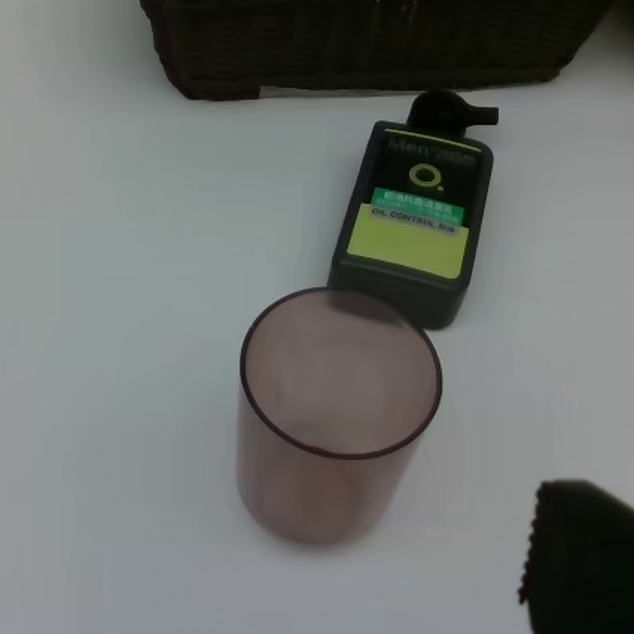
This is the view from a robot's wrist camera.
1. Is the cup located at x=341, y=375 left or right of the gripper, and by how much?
right: 5.2 cm
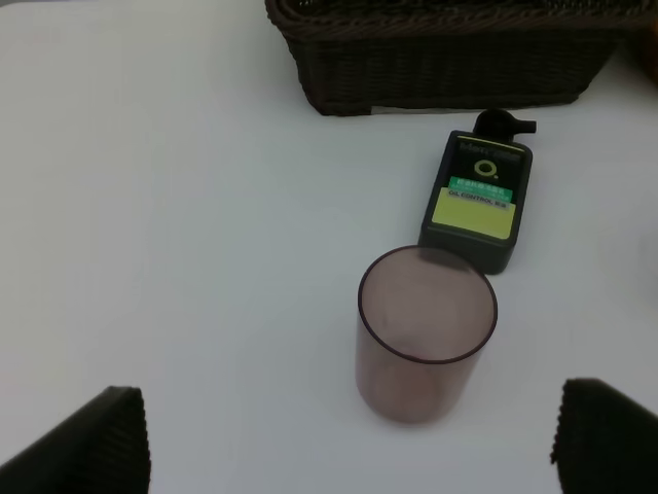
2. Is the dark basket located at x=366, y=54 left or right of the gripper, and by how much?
right: 2.3 cm
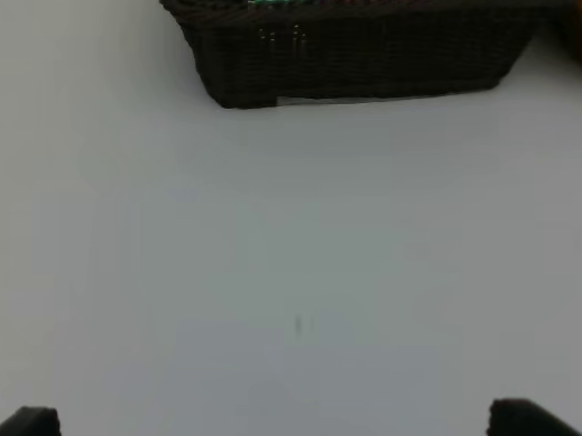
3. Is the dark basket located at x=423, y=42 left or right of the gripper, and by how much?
right: 12.1 cm
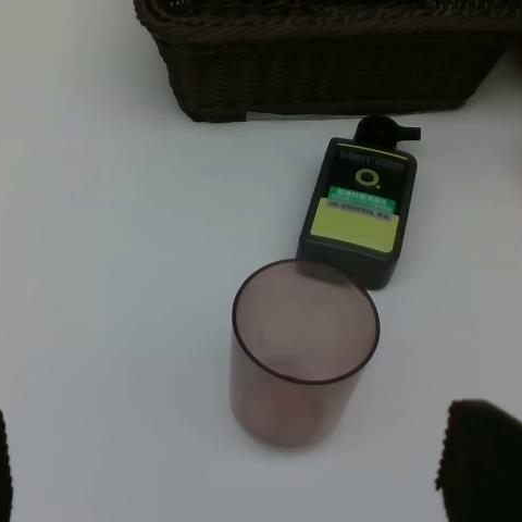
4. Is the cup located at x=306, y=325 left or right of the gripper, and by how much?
right: 5.2 cm
